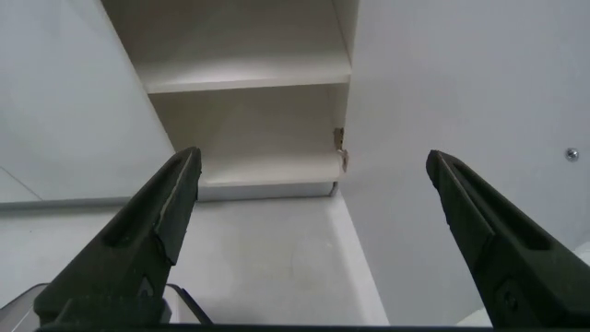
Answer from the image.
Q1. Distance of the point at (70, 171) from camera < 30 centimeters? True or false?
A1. false

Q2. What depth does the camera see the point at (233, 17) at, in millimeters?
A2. Depth: 696 millimeters.

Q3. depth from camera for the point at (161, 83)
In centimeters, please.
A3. 54.9 centimeters or so.

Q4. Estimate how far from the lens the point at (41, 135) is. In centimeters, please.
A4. It's 60.0 centimeters away.

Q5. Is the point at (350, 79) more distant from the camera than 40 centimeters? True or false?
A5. true

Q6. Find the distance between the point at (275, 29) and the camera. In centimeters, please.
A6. The point at (275, 29) sits about 66.3 centimeters away.

